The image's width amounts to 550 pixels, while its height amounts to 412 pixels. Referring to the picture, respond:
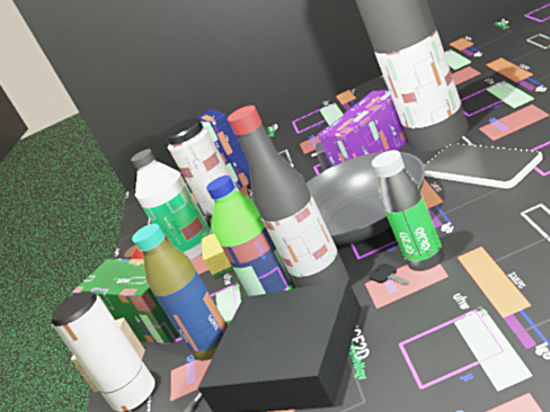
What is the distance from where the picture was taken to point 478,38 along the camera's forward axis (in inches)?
50.87

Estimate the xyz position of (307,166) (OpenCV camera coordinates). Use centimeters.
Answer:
(5.2, -6.4, 112.4)

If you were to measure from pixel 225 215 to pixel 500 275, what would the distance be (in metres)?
0.30

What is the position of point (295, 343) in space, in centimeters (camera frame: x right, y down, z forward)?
(2.0, 13.3, 67.3)

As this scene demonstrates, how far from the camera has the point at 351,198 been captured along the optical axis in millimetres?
953

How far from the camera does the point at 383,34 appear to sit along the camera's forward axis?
0.92 m

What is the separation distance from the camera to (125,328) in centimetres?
83.4

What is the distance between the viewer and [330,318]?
0.68m

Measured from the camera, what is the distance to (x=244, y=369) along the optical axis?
0.67 metres

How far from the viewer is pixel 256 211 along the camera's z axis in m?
0.78

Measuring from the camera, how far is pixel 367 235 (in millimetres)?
818

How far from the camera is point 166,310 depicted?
76.2 cm

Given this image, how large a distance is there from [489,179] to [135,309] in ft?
1.49

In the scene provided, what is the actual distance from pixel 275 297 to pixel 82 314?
0.20 m

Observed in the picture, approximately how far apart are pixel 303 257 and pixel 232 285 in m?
0.17

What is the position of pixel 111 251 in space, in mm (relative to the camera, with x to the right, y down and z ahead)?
(-655, 183, 2825)
